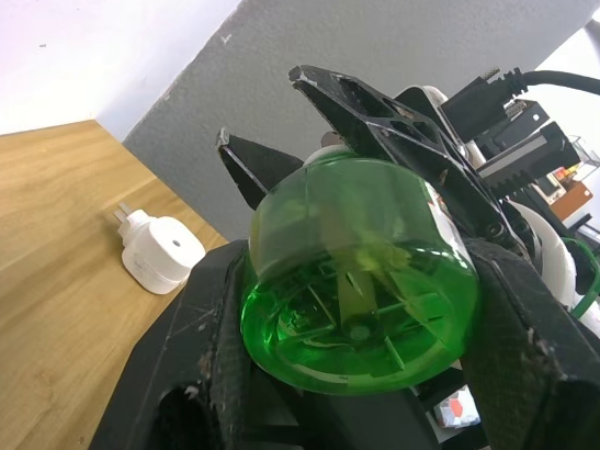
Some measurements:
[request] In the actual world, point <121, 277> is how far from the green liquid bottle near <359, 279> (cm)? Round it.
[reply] It's about 33 centimeters.
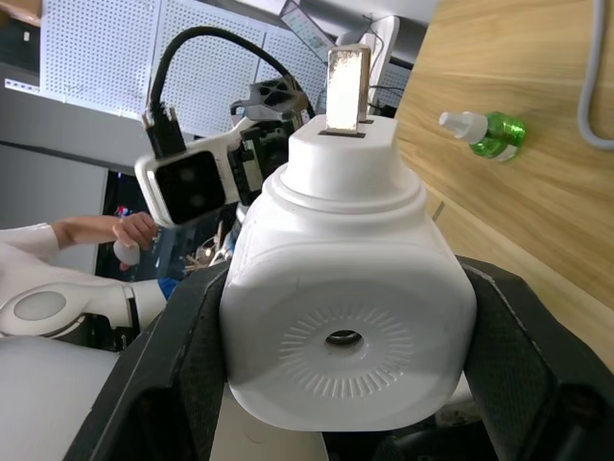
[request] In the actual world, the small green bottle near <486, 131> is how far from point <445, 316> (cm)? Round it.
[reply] It's about 32 centimeters.
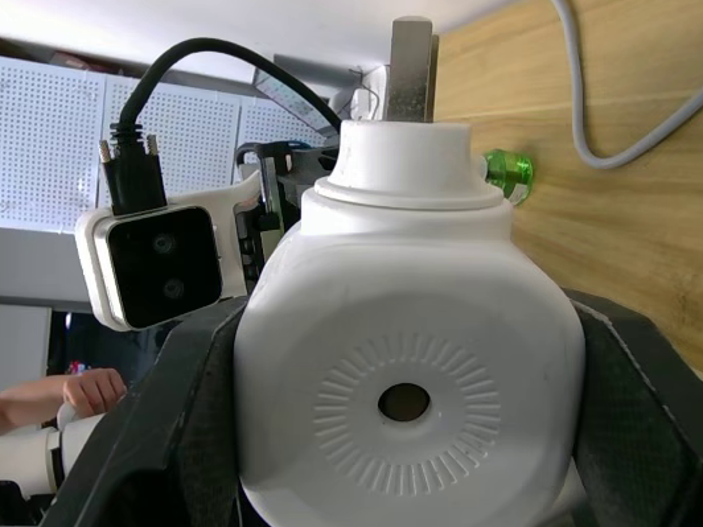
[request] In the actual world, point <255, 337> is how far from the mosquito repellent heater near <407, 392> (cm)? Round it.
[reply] It's about 3 centimeters.
